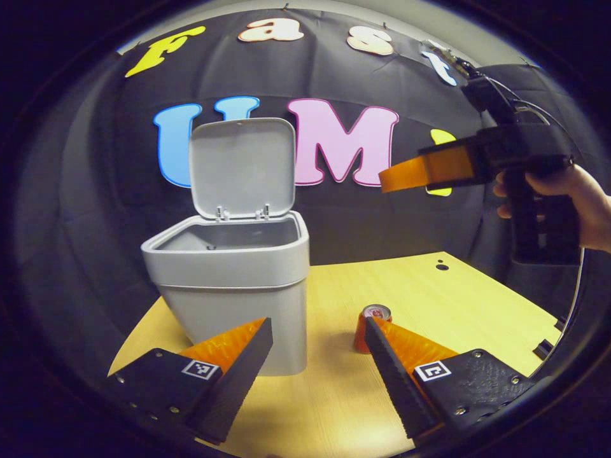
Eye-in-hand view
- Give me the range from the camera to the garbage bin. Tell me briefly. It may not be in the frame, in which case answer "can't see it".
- 0.194 metres.
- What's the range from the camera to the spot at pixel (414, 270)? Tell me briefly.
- Somewhere near 0.642 metres.
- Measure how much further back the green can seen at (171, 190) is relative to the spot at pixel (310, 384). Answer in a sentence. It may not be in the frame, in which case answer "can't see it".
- can't see it
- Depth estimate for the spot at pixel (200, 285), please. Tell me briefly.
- 0.185 metres.
